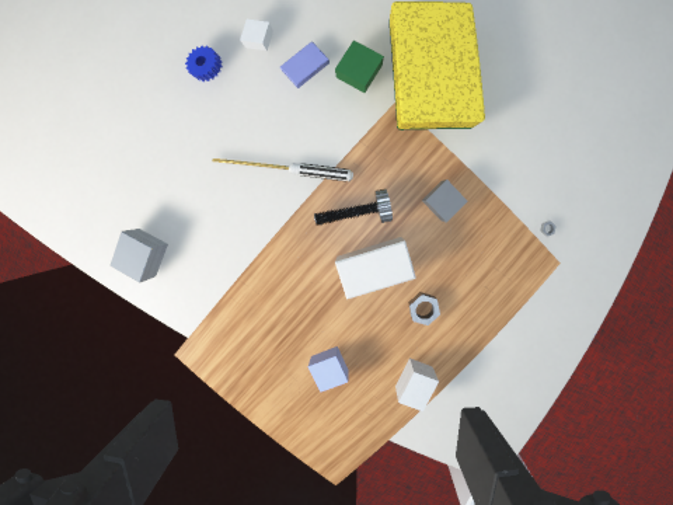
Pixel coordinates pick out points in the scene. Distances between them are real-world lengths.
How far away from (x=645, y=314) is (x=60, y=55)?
1.538 metres

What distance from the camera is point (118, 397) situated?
0.758 metres

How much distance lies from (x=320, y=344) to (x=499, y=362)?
17.8 centimetres

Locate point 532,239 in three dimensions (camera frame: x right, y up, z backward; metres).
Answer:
(0.185, 0.013, -0.383)

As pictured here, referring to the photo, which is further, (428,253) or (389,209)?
(428,253)

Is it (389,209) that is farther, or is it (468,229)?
(468,229)

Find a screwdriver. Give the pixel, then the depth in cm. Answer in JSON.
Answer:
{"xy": [302, 170], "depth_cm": 37.6}

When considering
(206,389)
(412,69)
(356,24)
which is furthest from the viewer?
(206,389)

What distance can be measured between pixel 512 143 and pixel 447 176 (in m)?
0.071

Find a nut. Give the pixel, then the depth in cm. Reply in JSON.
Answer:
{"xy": [428, 316], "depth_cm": 38.9}

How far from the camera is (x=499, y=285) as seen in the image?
390 millimetres

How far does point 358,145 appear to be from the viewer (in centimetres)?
38.2

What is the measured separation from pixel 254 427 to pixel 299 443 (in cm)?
56.0

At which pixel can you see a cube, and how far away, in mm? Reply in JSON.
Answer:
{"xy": [328, 369], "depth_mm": 379}

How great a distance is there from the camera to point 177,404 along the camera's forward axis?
849mm

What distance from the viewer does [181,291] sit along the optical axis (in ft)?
1.336

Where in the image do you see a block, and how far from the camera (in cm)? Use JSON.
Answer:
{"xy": [375, 267], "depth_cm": 35.4}

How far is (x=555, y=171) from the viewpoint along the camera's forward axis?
0.375 meters

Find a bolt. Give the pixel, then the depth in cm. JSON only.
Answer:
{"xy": [365, 209], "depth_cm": 37.0}

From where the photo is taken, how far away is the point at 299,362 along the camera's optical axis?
0.409 m

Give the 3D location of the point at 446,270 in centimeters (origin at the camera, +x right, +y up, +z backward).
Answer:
(10.1, -1.6, -39.1)

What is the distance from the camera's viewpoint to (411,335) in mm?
400
